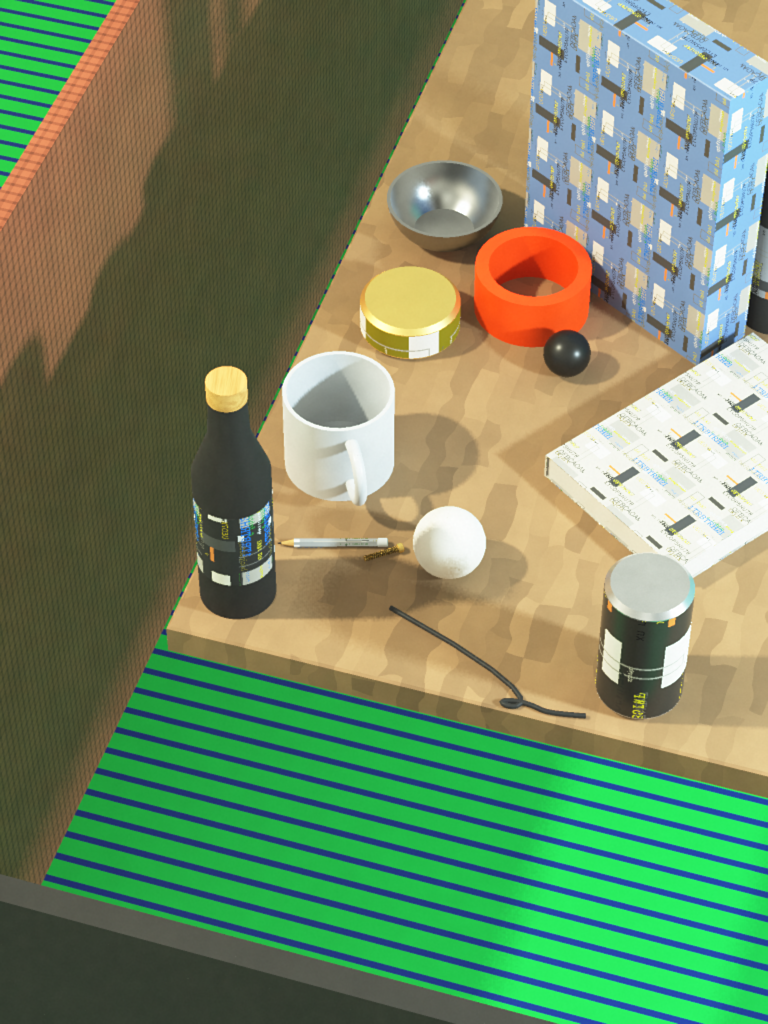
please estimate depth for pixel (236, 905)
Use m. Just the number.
2.82

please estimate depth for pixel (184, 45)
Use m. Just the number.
2.68

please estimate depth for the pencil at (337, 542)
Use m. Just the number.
2.22

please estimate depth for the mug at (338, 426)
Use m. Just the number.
2.31

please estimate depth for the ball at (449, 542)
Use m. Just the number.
2.16

